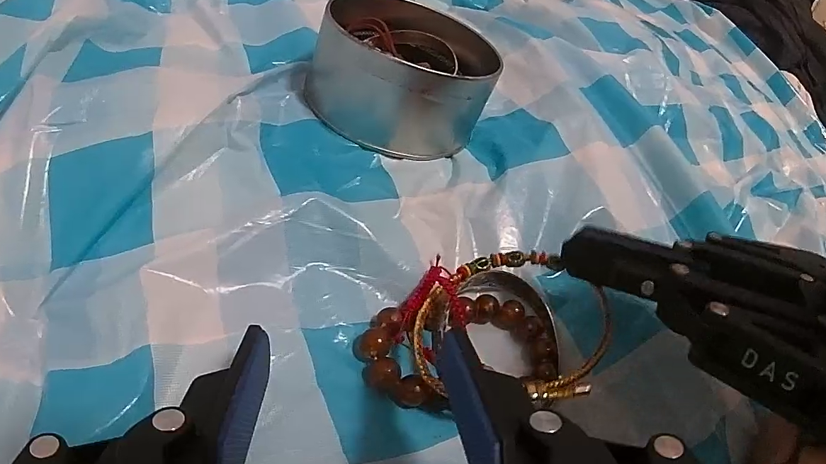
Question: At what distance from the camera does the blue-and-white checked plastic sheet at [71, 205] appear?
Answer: 16.4 cm

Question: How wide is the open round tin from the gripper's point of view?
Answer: 8.9 cm

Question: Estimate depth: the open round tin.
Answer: 19.2 cm

